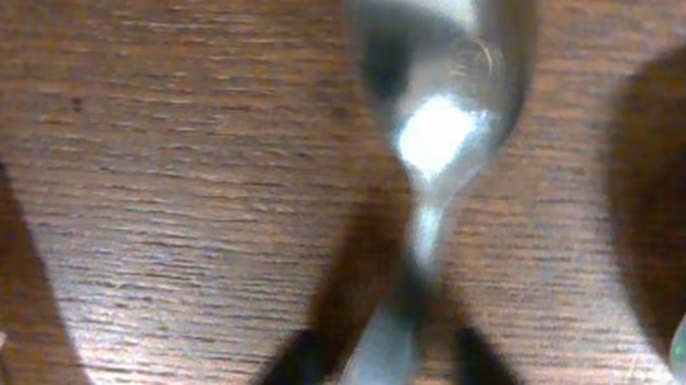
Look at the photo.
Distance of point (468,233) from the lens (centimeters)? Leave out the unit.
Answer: 9.2
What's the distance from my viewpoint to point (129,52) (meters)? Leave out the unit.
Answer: 0.087
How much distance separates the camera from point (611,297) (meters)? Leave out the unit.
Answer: 0.093
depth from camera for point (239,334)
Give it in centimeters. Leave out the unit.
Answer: 10.3
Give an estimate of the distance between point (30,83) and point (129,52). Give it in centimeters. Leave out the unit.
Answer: 1.6
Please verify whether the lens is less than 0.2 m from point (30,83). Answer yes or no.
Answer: Yes
